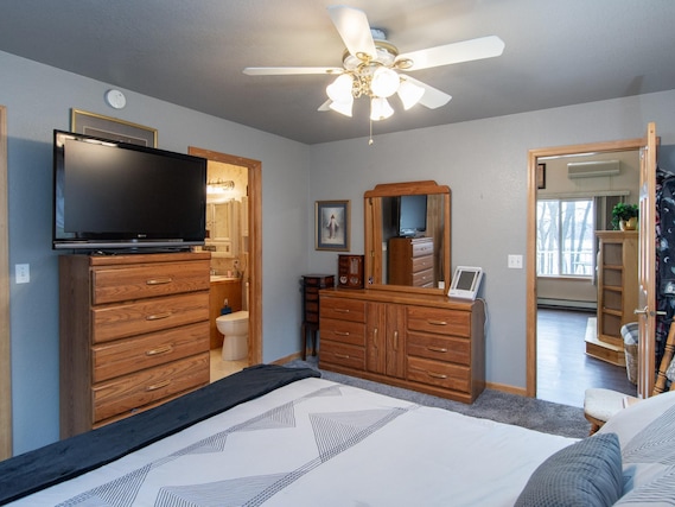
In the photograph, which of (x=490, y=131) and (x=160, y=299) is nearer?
(x=160, y=299)

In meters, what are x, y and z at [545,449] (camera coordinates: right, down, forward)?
(0.68, 0.64, 1.35)

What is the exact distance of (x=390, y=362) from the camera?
373cm

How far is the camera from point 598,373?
13.5ft

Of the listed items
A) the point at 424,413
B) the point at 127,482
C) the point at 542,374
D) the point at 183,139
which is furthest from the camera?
the point at 542,374

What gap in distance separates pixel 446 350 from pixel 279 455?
2.37 meters

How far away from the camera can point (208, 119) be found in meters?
3.51

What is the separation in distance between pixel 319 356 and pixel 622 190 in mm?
5743

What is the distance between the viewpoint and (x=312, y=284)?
14.4 feet

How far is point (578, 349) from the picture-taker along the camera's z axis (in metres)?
4.96

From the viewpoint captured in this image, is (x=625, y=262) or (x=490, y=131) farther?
(x=625, y=262)

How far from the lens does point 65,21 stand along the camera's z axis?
6.54 ft

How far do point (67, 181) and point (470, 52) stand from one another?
219cm

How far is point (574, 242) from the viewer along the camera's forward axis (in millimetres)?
7352

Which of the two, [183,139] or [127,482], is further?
[183,139]

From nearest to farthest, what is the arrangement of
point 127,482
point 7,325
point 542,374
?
point 127,482
point 7,325
point 542,374

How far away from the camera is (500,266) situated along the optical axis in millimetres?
3624

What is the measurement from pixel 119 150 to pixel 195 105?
3.12 feet

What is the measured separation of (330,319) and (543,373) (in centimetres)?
219

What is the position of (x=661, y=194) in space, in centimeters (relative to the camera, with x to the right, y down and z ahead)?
(218, -40, 276)

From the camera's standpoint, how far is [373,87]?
1.92 m

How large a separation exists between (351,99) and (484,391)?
279 cm

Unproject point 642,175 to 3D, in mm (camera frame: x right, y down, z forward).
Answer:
(1981, -508, 2669)
